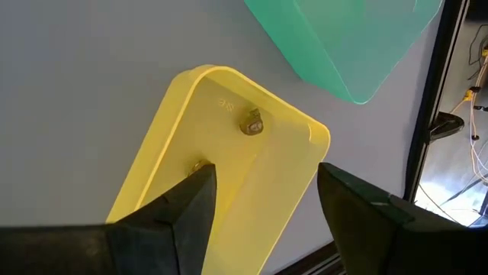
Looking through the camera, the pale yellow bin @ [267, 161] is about 24.4 centimeters away.
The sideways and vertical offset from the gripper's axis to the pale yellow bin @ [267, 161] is 1.3 centimeters to the right and 5.2 centimeters down.
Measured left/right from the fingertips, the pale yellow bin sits 1.3 centimeters to the right.
